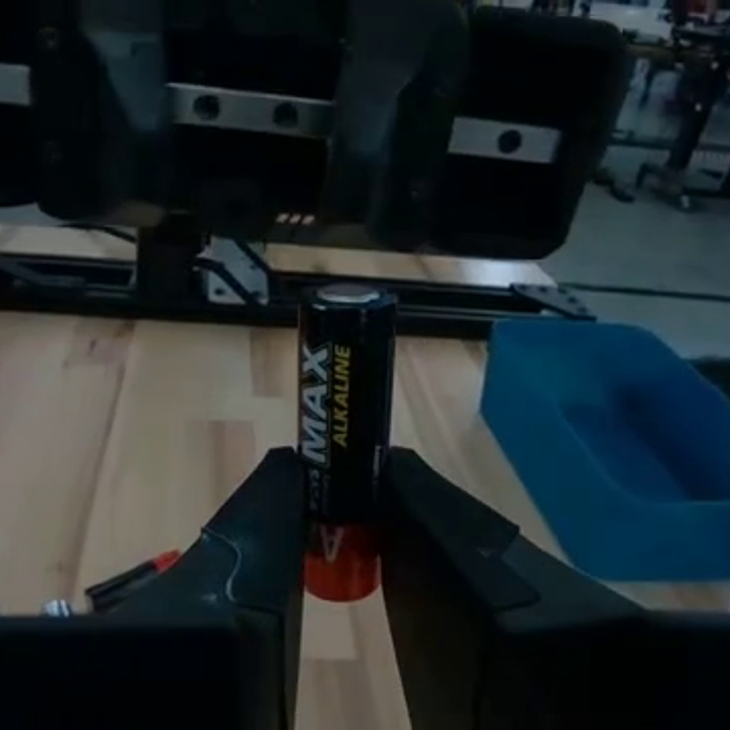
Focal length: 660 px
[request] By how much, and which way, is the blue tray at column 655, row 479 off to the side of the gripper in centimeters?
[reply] 24.2 to the right
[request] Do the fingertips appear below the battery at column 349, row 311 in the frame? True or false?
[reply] True
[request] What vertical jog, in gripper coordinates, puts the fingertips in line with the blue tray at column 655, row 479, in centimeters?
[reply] 16.5 down
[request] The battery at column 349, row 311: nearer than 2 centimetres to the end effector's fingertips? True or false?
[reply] False
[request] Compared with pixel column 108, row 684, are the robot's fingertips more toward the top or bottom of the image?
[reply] Top
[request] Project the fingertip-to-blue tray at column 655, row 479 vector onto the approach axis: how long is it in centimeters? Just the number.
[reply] 28.3
